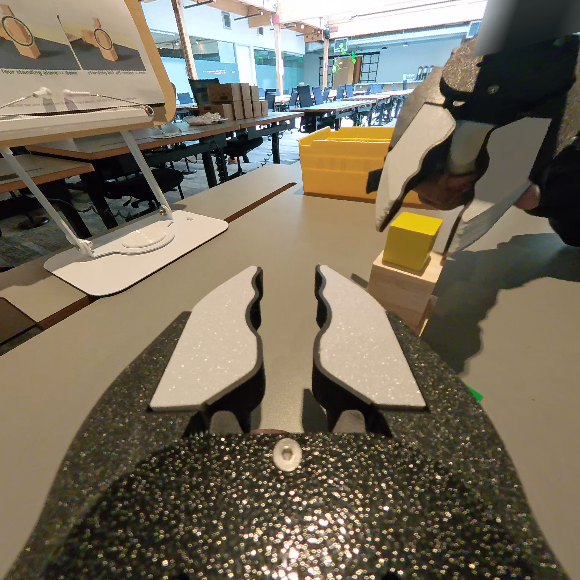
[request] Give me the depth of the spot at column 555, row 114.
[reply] It's about 5.5 in away.
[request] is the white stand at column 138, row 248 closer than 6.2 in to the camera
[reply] No.
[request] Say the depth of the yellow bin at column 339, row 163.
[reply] The yellow bin at column 339, row 163 sits about 18.6 in away.
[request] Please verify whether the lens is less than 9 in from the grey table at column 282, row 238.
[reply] No.
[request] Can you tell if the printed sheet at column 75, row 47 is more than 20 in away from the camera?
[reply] No.
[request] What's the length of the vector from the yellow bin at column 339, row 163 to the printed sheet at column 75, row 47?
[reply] My estimate is 15.6 in.
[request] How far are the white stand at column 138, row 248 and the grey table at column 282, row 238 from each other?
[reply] ~8.3 in
